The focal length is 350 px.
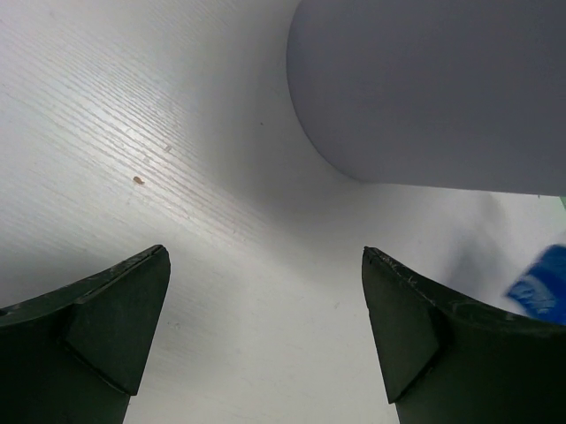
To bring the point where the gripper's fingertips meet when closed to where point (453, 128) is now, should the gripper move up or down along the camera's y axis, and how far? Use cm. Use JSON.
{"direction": "up", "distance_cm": 6.1}

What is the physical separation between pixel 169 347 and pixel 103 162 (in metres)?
0.133

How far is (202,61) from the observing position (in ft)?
0.798

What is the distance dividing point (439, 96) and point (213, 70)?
155 millimetres

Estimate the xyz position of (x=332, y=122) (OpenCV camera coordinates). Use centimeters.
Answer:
(4.0, -6.7, 25.1)

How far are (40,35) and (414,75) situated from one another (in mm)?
209

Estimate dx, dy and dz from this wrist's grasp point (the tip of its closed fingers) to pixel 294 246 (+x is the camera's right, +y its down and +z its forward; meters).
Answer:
(0.021, 0.009, 0.140)

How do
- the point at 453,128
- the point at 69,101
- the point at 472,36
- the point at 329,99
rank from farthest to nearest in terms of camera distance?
the point at 329,99 > the point at 69,101 > the point at 453,128 > the point at 472,36

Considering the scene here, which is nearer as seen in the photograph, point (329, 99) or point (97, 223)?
point (97, 223)

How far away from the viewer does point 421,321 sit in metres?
0.087

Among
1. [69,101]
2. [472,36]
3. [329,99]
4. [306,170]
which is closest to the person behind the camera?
[472,36]

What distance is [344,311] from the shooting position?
0.320m

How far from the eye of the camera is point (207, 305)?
0.836 feet

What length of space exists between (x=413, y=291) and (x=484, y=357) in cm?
3.3

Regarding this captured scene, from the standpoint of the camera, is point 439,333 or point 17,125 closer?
point 439,333

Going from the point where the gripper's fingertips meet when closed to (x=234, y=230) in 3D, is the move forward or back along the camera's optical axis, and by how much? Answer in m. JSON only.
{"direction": "forward", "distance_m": 0.113}

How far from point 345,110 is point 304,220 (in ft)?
0.325

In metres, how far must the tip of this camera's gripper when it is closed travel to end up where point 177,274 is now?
0.116

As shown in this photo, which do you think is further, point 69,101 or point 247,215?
point 247,215

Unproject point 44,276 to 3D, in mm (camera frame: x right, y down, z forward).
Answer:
(-138, 37, 204)

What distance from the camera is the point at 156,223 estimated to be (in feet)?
0.769

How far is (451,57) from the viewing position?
5.97 inches

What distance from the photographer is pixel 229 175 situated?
0.258m

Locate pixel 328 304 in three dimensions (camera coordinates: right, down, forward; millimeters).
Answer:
(47, 80, 310)

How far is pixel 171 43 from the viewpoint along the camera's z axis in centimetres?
23.2

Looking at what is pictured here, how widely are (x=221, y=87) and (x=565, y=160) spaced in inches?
8.12

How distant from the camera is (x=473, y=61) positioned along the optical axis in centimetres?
14.5
